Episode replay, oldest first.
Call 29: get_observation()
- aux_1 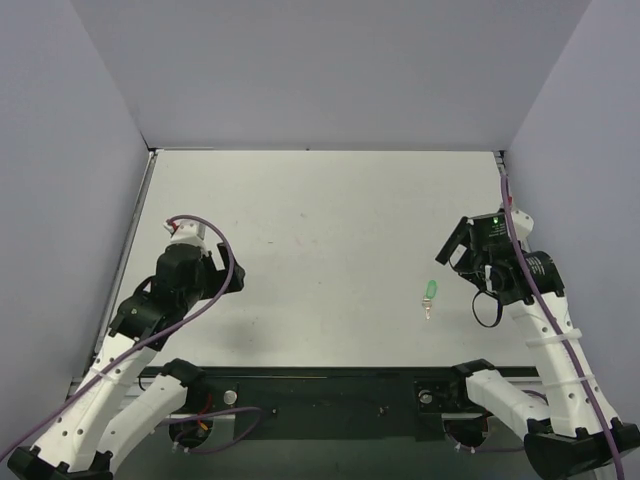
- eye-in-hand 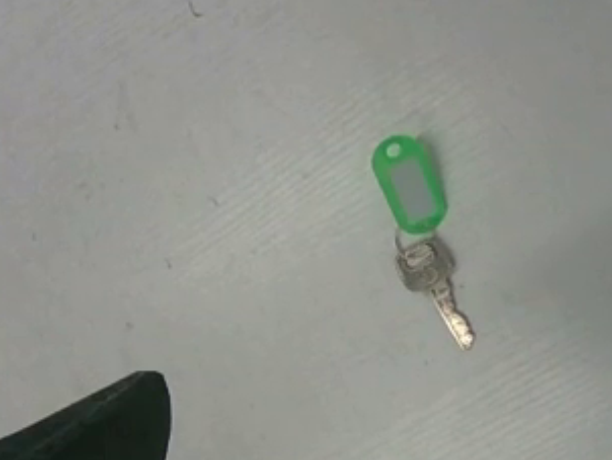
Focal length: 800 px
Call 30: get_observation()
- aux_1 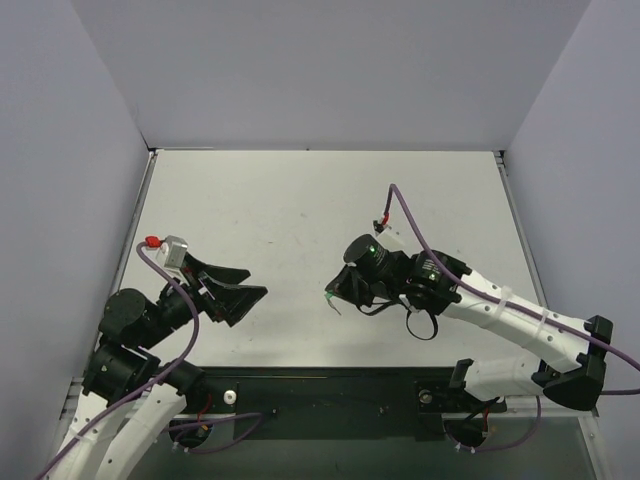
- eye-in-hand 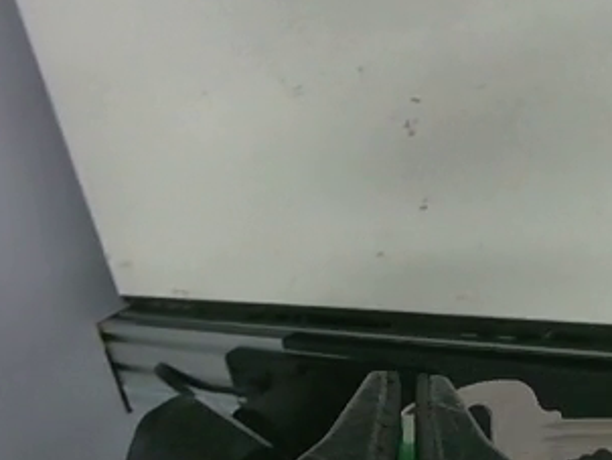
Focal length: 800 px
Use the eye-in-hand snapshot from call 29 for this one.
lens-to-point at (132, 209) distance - 395 millimeters
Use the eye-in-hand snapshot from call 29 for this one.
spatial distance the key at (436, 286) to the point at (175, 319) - 128 millimeters
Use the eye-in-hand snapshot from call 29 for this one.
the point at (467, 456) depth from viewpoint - 357 millimeters
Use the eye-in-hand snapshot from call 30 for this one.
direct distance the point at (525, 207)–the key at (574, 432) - 127 millimeters
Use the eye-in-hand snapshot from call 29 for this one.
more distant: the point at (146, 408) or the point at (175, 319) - the point at (175, 319)
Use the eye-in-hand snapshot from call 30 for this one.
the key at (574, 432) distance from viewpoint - 409 millimeters
